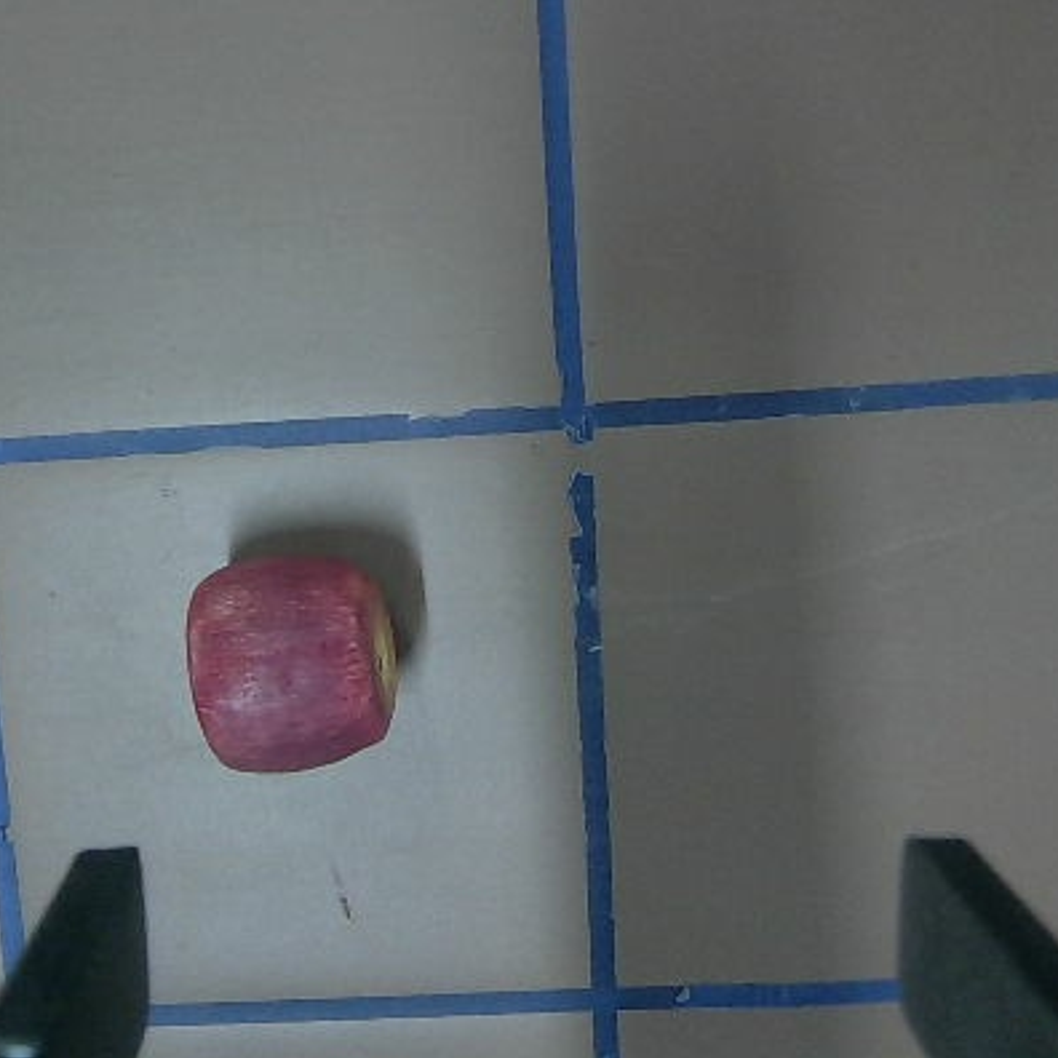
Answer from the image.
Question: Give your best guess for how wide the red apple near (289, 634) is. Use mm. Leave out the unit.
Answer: 71

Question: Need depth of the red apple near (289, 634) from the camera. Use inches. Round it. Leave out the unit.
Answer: 17

